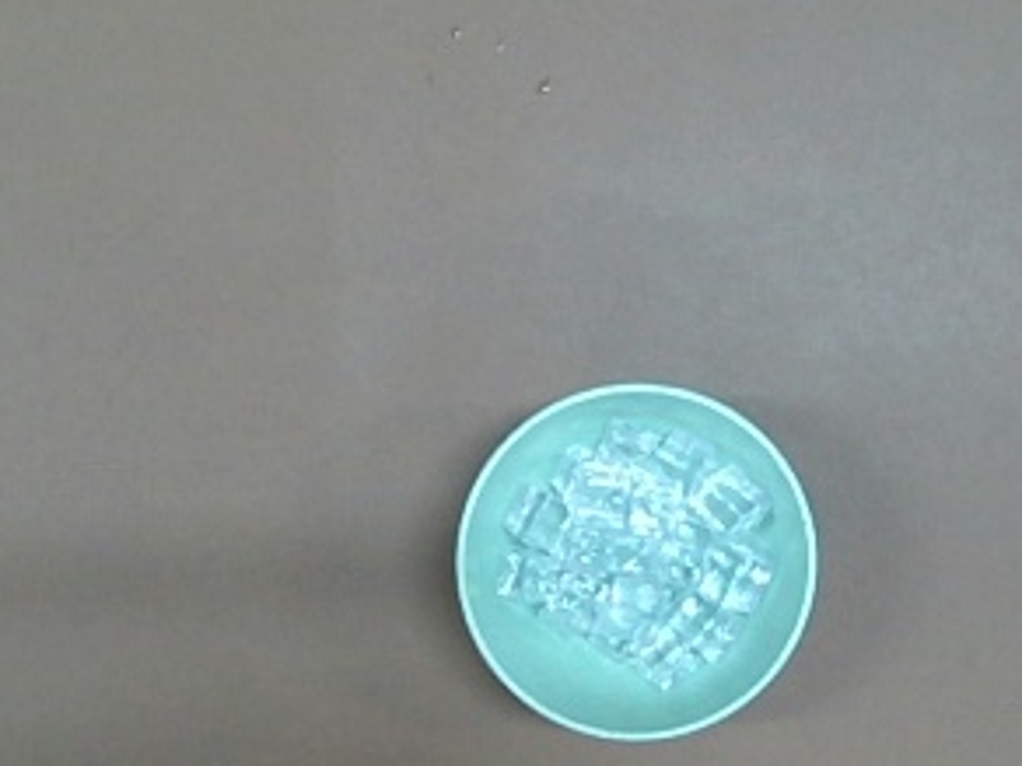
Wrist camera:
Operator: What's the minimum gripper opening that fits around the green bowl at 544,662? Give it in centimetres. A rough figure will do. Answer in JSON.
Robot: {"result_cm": 14}
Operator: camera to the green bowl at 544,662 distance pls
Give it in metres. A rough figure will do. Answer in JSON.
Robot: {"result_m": 0.54}
